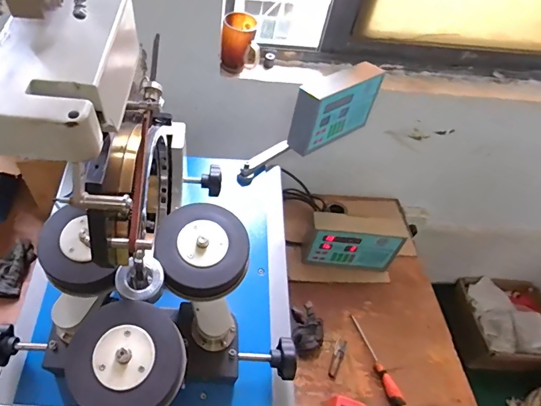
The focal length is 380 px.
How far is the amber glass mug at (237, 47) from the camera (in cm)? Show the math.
Endpoints: (238, 12), (238, 73)
True size ≈ 14.8 cm
Size in pixels = 73 - 12 = 61 px
Depth = focal length · true size / size in pixels = 380 · 14.8 / 61 = 92.2 cm
